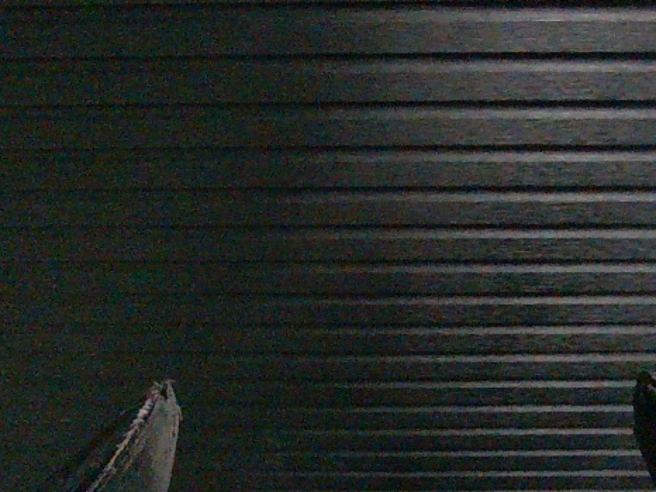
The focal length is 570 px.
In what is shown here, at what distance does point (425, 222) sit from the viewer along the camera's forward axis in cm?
30.5

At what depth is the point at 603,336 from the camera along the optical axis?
0.335 m

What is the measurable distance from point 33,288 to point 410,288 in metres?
0.220

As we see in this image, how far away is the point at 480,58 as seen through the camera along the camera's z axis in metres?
0.274

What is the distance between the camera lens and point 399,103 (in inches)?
11.02

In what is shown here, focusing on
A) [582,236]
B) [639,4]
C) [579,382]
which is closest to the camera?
[639,4]

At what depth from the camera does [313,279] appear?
32.7cm

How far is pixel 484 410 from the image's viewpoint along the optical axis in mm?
367

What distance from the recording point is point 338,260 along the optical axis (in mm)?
321

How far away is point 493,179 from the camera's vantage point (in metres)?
0.288

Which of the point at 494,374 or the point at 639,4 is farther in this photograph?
the point at 494,374

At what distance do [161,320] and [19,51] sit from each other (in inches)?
6.25

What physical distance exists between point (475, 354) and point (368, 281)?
0.281 ft

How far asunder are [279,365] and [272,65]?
0.591 ft

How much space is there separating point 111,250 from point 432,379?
8.18 inches

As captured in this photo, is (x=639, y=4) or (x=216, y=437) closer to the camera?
(x=639, y=4)

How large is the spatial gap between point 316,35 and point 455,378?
22.0 centimetres

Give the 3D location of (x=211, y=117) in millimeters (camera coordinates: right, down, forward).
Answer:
(-57, -63, 282)

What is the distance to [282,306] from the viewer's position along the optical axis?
335 mm

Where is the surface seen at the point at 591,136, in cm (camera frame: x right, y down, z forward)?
(13.1, -5.5, 27.8)

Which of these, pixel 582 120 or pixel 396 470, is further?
pixel 396 470

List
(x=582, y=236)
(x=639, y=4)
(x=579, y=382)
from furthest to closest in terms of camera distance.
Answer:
(x=579, y=382) → (x=582, y=236) → (x=639, y=4)

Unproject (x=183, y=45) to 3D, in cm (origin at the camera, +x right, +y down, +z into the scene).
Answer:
(-6.8, -9.4, 27.2)
